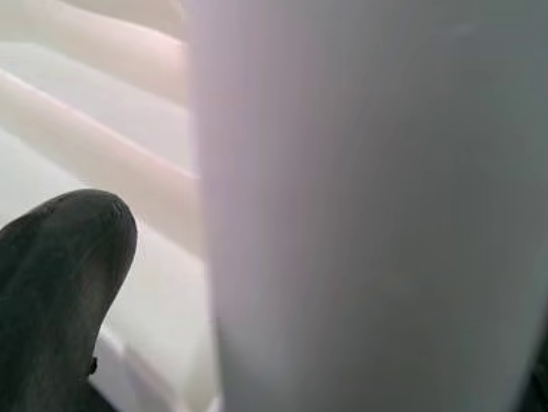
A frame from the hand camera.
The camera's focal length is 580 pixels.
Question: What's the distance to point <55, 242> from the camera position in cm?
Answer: 7.3 centimeters.

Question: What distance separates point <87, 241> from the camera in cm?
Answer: The depth is 7.8 centimeters.

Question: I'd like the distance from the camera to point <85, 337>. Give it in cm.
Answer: It's 7.4 centimeters away.

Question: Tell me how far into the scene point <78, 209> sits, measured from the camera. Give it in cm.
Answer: 8.2 centimeters.

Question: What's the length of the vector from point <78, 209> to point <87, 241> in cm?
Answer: Straight line: 0.6 centimeters.

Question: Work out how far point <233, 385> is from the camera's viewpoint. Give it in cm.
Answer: Around 7.7 centimeters.

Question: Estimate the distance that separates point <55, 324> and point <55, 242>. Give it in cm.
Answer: Straight line: 1.1 centimeters.

